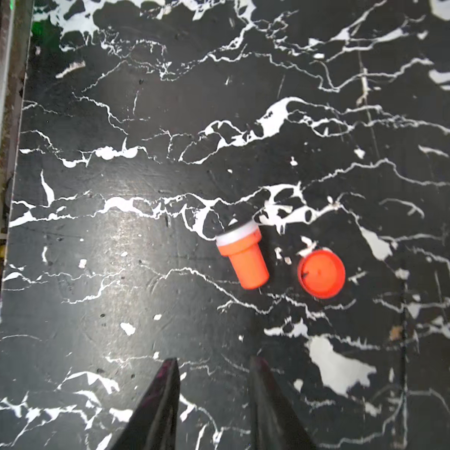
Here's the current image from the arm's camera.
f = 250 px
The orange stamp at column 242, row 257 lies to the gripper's right.
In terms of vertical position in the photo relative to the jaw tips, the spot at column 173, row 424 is further down.
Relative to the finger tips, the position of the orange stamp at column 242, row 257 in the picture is higher.
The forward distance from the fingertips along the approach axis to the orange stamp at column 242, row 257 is 5.6 cm.
